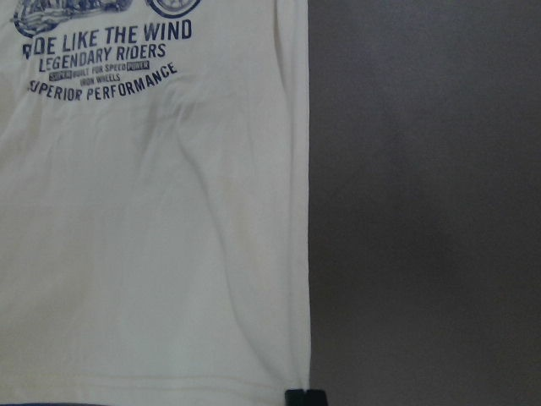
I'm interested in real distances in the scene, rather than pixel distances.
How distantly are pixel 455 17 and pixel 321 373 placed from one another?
27.4cm

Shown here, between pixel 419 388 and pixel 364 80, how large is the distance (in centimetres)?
21.8

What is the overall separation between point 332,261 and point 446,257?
0.252ft

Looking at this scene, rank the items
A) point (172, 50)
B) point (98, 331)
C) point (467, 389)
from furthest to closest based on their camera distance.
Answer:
point (172, 50)
point (98, 331)
point (467, 389)

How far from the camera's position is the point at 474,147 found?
27.3 centimetres

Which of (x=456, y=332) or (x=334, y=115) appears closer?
(x=456, y=332)

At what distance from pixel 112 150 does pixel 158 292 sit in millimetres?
115

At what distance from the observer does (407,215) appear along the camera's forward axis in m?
0.273

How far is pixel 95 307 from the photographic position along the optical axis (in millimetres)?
282

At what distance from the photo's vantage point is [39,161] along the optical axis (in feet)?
1.020

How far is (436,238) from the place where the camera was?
0.882ft

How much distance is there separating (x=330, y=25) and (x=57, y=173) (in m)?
0.241

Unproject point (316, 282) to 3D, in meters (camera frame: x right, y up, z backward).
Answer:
(0.032, -0.057, -0.275)

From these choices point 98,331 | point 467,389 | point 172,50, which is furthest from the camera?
point 172,50

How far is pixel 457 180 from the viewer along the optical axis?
272 mm

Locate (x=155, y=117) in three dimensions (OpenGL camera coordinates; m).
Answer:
(-0.089, 0.064, -0.300)

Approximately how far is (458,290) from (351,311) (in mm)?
73

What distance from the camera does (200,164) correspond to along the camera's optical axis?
0.278 m

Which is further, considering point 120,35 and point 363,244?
point 120,35

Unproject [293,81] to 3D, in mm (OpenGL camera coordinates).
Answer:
(16, 84, -275)

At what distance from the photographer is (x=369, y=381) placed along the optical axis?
262mm

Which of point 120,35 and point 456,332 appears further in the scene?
point 120,35

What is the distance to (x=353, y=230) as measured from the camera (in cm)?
27.7
